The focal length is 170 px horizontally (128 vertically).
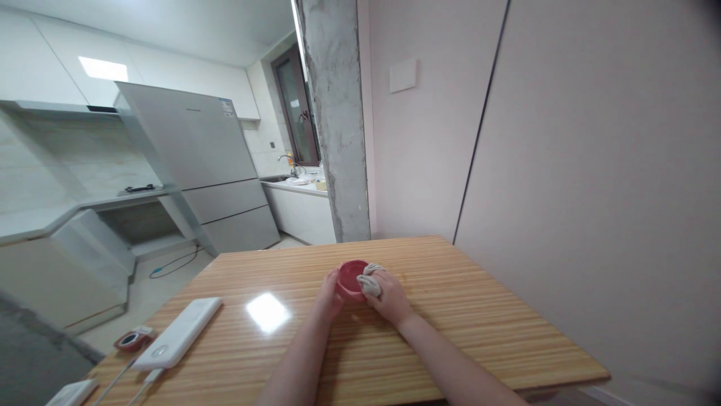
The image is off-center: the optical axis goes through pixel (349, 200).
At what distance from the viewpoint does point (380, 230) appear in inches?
36.33

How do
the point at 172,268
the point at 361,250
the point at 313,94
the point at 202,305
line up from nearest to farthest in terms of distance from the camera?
1. the point at 202,305
2. the point at 361,250
3. the point at 313,94
4. the point at 172,268

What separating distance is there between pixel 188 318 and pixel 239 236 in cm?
131.1

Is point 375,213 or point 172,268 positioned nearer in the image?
point 375,213

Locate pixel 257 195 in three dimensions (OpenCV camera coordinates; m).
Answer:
(-0.798, -0.057, 1.517)

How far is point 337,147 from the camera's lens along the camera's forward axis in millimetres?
790

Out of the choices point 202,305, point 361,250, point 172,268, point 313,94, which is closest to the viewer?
point 202,305

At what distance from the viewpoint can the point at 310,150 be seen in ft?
7.029

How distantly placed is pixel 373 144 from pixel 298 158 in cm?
176.6

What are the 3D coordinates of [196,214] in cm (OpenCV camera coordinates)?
(-118.7, 14.1, 135.0)

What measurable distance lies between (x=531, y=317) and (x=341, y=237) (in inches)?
33.21

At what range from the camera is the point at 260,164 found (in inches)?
98.05

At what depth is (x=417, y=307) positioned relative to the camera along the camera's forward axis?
0.398 m

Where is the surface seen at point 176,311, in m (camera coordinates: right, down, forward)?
(-0.440, 0.371, 0.442)

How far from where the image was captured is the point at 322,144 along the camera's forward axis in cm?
82.5

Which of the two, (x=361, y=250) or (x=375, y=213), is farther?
(x=375, y=213)

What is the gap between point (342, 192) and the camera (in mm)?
894

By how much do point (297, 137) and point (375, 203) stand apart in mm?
1826

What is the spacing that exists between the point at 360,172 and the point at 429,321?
25.19 inches

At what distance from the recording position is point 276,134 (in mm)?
2141

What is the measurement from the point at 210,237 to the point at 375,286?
1.702 m

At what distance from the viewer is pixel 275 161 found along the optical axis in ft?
7.552
